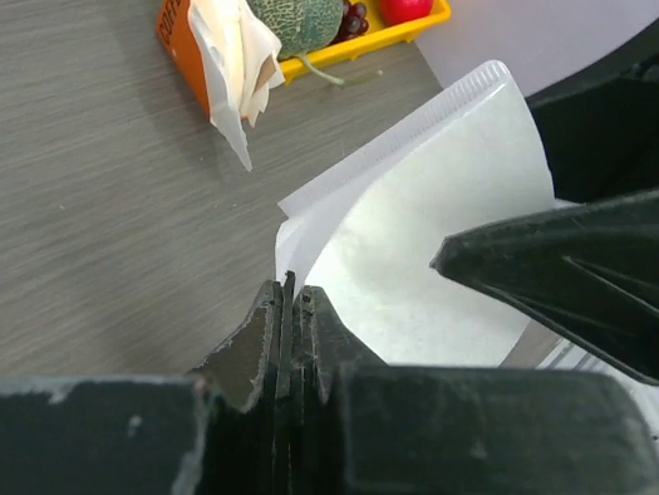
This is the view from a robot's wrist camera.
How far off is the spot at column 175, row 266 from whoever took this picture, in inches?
19.4 in
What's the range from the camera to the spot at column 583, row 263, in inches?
5.9 in
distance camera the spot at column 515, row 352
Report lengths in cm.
68.2 cm
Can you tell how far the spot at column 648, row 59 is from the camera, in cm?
17.6 cm
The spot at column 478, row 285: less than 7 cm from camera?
nope
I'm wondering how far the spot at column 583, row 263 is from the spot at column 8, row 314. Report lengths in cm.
44.3 cm
